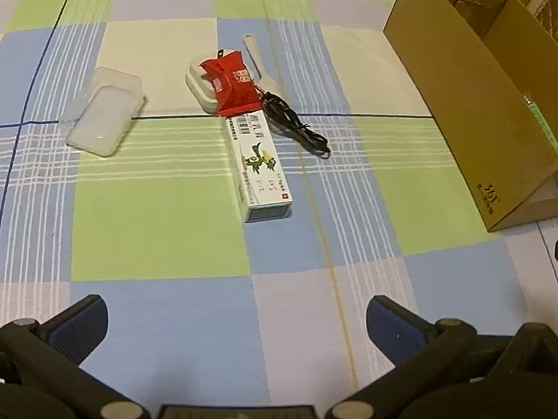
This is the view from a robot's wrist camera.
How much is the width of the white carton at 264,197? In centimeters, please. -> It measures about 4.3 cm.
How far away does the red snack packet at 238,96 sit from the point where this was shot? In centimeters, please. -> Approximately 36.8 cm.
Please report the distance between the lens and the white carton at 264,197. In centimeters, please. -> Close to 32.8 cm.
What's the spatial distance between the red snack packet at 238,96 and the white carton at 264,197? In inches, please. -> That's roughly 4.2 in.
